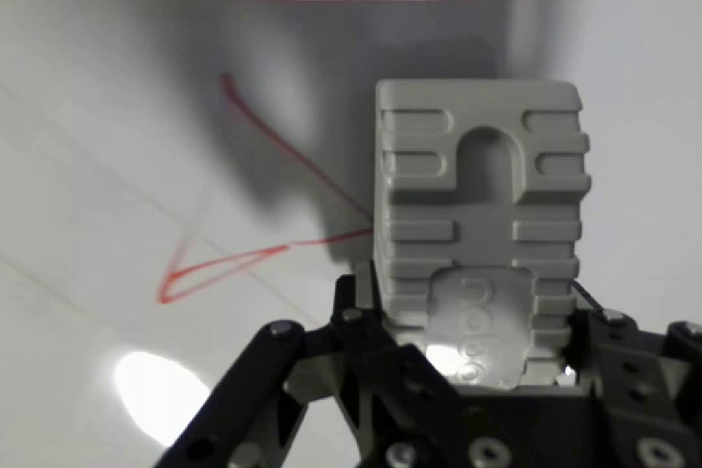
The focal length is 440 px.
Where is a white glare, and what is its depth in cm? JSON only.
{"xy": [164, 394], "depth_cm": 16.9}
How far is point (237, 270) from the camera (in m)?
0.163
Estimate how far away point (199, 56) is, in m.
0.134
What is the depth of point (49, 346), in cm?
14.8
